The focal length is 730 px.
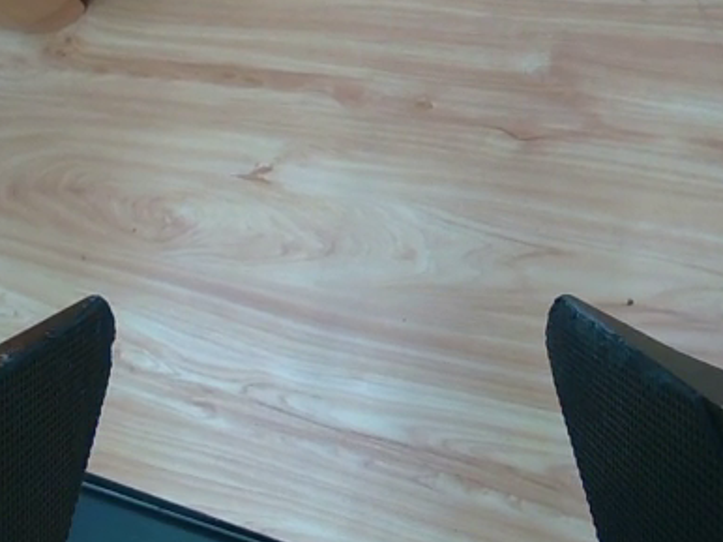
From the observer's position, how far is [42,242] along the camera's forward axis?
0.490 m

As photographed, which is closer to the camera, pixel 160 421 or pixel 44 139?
pixel 160 421

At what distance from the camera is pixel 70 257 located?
0.482 m

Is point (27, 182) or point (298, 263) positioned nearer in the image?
point (298, 263)

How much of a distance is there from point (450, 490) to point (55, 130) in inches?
14.09

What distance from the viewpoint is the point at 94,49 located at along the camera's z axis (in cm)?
50.4

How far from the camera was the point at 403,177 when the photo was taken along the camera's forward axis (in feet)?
1.393

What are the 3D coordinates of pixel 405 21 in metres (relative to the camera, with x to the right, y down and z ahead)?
(0.027, -0.154, 0.439)

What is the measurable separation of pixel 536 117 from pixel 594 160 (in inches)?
1.60

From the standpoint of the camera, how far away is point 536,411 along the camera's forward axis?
1.265ft

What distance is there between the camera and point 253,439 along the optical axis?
1.398ft

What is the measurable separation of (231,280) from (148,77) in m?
0.159

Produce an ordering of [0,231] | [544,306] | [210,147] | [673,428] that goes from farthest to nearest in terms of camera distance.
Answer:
[0,231], [210,147], [544,306], [673,428]

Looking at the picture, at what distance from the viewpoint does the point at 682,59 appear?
15.39 inches

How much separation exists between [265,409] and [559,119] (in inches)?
9.27

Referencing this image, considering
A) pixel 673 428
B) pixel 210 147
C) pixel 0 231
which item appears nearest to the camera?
pixel 673 428

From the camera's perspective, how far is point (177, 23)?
48.7 centimetres

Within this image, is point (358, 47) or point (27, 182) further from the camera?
point (27, 182)

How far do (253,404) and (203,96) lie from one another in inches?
7.95

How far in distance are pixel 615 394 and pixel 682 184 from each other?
30.0 cm

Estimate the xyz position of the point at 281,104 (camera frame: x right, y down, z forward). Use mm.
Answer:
(-51, -106, 455)

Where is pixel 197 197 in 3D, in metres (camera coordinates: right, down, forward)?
(-0.105, -0.047, 0.461)

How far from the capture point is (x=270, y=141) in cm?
45.3
